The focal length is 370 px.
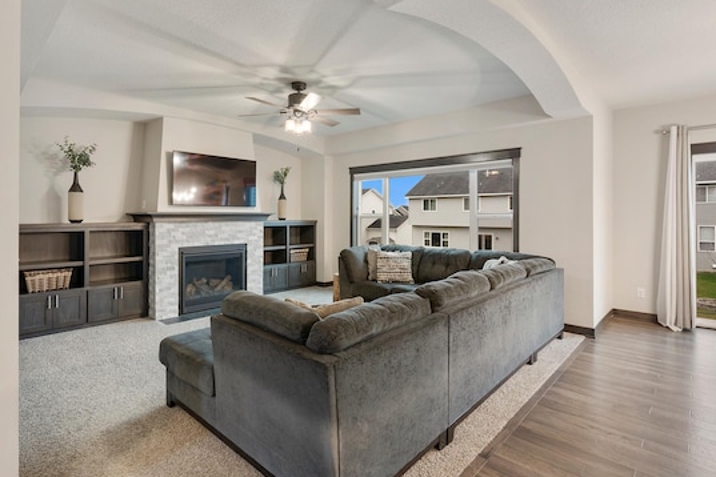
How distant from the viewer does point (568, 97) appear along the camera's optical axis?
12.3 feet

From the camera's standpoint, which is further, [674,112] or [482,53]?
[674,112]

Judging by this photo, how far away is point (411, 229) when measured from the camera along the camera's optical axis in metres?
6.52

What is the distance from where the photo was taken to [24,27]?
2038 mm

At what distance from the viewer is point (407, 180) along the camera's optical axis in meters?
6.42

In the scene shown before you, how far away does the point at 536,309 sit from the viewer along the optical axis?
3434mm

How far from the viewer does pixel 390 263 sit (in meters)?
5.13

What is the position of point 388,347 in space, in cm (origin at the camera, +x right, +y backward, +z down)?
(14, -180, 51)

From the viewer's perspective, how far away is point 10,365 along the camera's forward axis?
1.49m

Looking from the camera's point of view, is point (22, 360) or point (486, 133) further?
point (486, 133)

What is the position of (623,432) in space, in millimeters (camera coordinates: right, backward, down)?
(1638, -2453, 1197)

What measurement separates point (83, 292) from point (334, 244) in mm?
4005

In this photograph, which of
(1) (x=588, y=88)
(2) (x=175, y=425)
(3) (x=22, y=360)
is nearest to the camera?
(2) (x=175, y=425)

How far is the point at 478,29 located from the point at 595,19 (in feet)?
3.21

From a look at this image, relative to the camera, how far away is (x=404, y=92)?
172 inches

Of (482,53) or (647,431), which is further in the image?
(482,53)

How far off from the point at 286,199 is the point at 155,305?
2.99 metres

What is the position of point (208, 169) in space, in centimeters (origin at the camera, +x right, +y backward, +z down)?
(-214, -522, -99)

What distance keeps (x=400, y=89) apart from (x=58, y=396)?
4.25 metres

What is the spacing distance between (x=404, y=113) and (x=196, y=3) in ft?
11.1

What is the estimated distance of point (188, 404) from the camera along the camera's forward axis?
2.42 m

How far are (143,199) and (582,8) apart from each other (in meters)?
5.31

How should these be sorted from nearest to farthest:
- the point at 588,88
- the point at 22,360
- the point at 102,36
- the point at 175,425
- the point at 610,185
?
the point at 175,425
the point at 102,36
the point at 22,360
the point at 588,88
the point at 610,185
